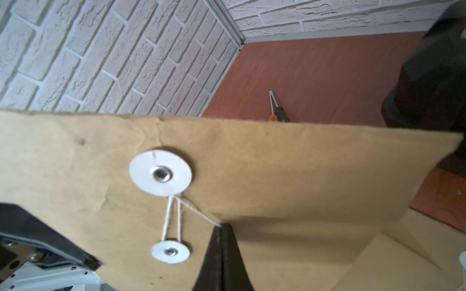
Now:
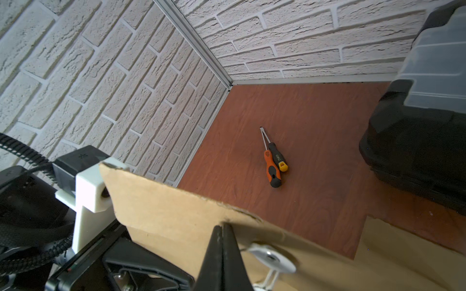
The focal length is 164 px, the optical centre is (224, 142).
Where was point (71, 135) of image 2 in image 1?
[73, 90]
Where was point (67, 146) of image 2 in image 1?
[70, 101]
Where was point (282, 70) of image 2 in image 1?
[302, 22]
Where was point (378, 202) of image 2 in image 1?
hidden
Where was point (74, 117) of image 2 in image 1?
[74, 70]
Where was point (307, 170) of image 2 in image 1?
hidden
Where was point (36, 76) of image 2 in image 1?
[29, 22]
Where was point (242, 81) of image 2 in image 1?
[255, 38]
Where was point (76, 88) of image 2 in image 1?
[72, 39]
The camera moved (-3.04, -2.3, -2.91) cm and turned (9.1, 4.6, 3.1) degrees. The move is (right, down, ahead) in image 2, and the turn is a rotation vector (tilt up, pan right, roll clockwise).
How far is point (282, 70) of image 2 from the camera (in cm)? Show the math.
Same point in image 1: (302, 22)
Lens distortion: small, but non-square pixels can throw off triangulation
Depth: about 55.2 cm
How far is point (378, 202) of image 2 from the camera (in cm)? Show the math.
Same point in image 1: hidden, so can't triangulate
Depth: about 28.1 cm
